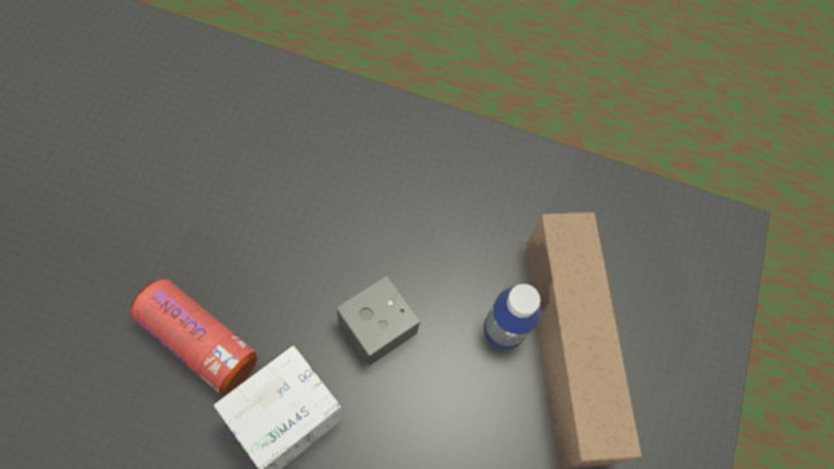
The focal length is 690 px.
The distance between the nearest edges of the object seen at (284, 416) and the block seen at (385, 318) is 5.5cm.
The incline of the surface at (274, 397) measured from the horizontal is 0 deg.
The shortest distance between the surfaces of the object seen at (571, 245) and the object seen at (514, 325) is 1.3cm.
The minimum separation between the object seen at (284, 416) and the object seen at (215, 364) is 1.6cm.
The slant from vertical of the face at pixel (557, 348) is 1 deg.
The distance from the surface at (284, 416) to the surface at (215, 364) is 9.5cm.
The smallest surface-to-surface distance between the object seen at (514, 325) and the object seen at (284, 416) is 17.9cm.
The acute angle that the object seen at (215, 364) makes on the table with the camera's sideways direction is 38 deg.
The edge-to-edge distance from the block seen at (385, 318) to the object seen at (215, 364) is 9.2cm.
